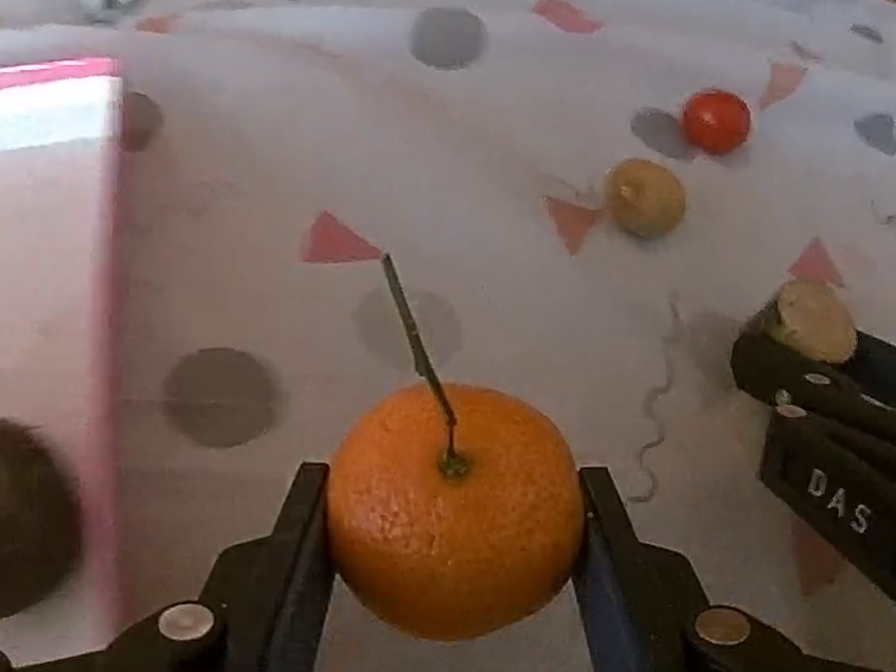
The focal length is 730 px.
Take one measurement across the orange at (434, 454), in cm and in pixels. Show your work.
Physical size ≈ 3.6 cm
Opposite edges: (348, 433), (582, 492)
Apparent size = √((582 - 348)² + (492 - 433)²) = 241 px
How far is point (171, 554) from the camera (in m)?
0.14
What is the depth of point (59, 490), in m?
0.13
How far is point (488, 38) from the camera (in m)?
0.29
